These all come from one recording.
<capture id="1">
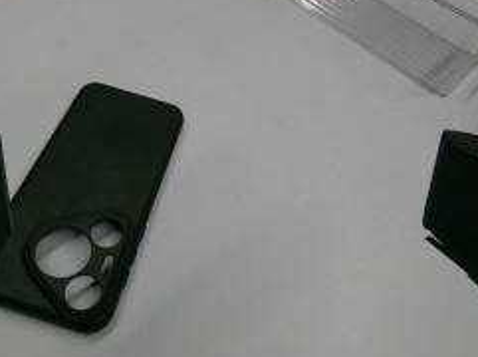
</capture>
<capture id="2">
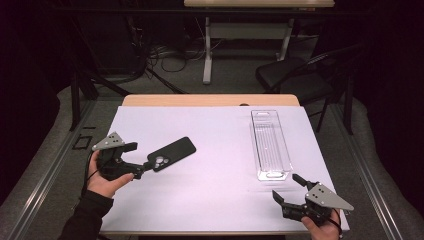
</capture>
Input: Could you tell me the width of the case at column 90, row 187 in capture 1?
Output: 74 millimeters
